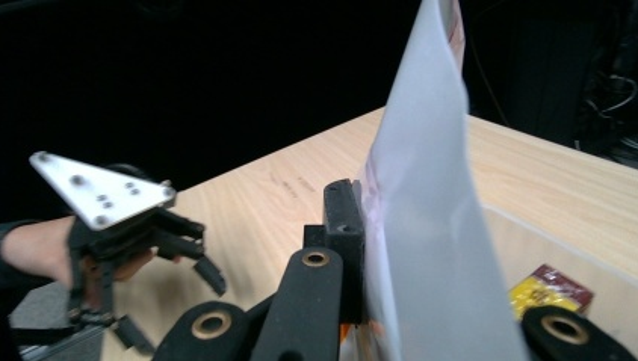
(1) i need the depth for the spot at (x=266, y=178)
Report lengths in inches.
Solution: 21.0
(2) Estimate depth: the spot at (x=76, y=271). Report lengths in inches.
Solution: 10.1
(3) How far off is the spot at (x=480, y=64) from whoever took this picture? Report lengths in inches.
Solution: 55.3
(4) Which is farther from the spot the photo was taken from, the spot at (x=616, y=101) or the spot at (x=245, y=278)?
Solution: spot at (x=616, y=101)
